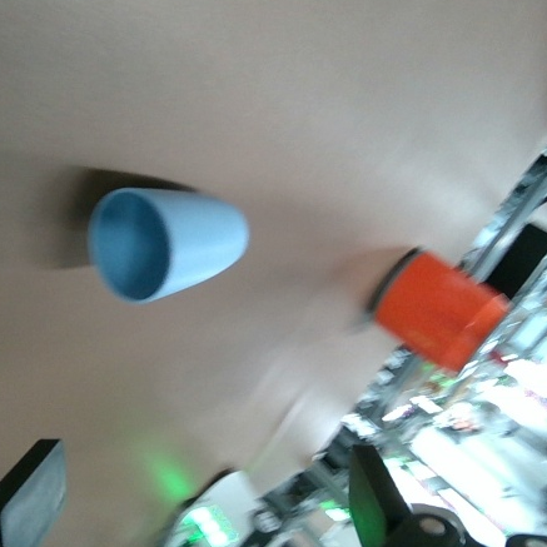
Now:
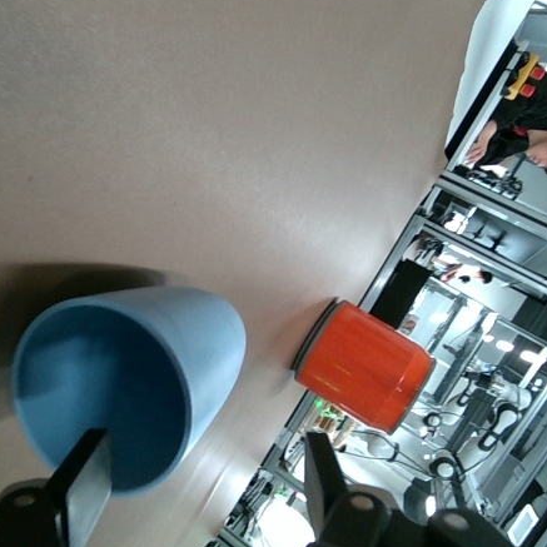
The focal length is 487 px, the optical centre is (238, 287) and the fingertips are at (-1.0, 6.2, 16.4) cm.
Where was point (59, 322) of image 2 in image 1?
[116, 202]
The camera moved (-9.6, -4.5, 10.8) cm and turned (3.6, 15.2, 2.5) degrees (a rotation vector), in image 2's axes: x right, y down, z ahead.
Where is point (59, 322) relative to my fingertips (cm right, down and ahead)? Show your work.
In image 1: (116, 202)
Lens distortion: small
Corrected for the turn = (116, 202) rotated by (-3.6, -15.2, -2.5) degrees = (-36, 235)
Shift in x = -36 − 59 = -95 px
Pixels from centre = -36 − 238 = -274 px
Depth = (focal length × move right − pixels from centre × move ahead) / shift = (487 × (-9.6) − (-274) × 10.8) / (-95) = (-4675.2 − (-2959.2)) / (-95) = -1716 / (-95) = 18.1 cm
Right of the camera = (x − centre x) × depth / focal length = (59 − 238) × 18.1 / 487 = -6.7 cm
Down from the camera = (y − centre y) × depth / focal length = (322 − 287) × 18.1 / 487 = 1.3 cm
From the fingertips = (right, down, depth) − fingertips = (-6.7, 1.3, 18.1) − (-1.0, 6.2, 16.4) = (-5.7, -4.9, 1.7) cm
Would the fingertips close on that exact spot? no
